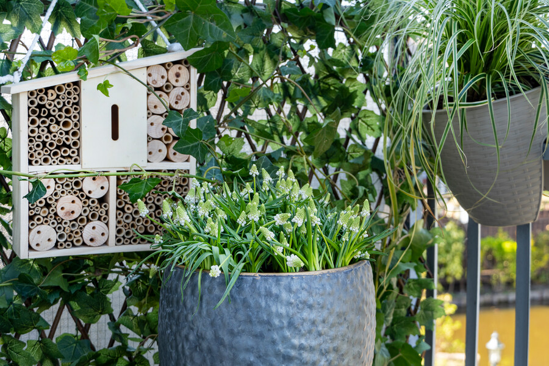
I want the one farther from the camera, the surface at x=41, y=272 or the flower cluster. The surface at x=41, y=272.
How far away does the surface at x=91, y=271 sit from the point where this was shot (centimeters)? 120.7 centimeters.
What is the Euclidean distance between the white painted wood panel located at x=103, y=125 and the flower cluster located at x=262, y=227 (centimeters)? 32.5 centimeters.
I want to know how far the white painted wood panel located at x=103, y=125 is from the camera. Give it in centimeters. 109.6 centimeters.
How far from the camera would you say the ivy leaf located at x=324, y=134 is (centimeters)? 120.7 centimeters.
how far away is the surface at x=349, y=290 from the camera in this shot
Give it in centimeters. 92.8 centimeters.
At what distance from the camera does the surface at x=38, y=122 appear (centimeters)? 106.0 centimeters.
